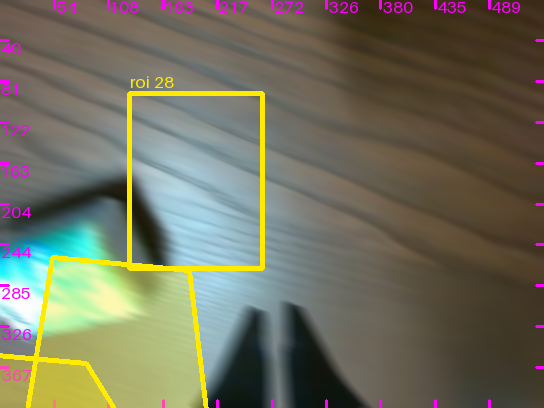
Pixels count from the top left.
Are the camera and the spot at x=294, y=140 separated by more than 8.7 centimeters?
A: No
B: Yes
B
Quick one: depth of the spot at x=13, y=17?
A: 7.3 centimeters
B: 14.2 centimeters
B
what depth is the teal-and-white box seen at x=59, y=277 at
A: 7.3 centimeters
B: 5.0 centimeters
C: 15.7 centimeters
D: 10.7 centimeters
C
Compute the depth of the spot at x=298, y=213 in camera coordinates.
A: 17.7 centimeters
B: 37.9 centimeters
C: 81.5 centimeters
A
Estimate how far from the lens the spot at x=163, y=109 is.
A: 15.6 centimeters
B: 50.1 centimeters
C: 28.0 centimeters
A
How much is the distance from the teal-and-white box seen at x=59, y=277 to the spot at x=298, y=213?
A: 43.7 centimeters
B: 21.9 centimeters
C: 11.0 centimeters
C
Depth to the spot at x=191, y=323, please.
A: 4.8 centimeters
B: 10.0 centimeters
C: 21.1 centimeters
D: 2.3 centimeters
C
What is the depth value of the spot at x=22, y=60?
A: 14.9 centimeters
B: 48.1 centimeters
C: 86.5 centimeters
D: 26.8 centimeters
A
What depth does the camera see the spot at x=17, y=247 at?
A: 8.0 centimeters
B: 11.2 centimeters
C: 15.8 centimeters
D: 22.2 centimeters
C
